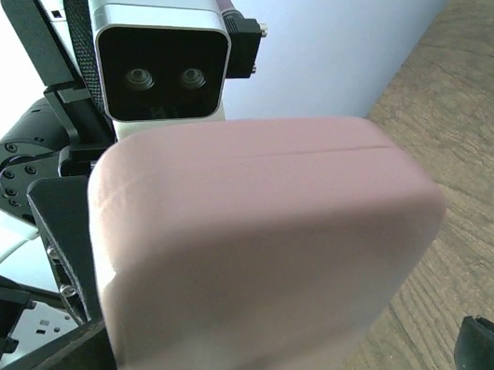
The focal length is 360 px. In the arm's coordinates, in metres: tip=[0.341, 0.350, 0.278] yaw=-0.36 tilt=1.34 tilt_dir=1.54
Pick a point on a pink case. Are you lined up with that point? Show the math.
Pink case: at (255, 242)
Where the gripper would land if lowered vertically: (298, 341)
Gap right in the image: about 0.036 m (measured parallel to the ground, though from here the point appears left of the landing spot)
Gap up in the image: about -0.005 m (measured parallel to the ground, though from here the point appears above the landing spot)
Image right, in the arm's axes = (cos(yaw), sin(yaw)) = (cos(-0.36), sin(-0.36)) = (0.936, -0.352)
Image up, in the arm's axes = (-sin(yaw), cos(yaw)) = (0.352, 0.936)
Move = gap right * image right + gap up * image up = 0.036 * (0.936, -0.352) + (-0.005) * (0.352, 0.936) = (0.032, -0.017) m
Target = tip + move = (0.341, 0.350) + (0.032, -0.017) = (0.373, 0.333) m
Length of the move = sqrt(0.032^2 + (-0.017)^2) = 0.036 m
Lined up (within 0.02 m)? 0.036 >= 0.02, so no
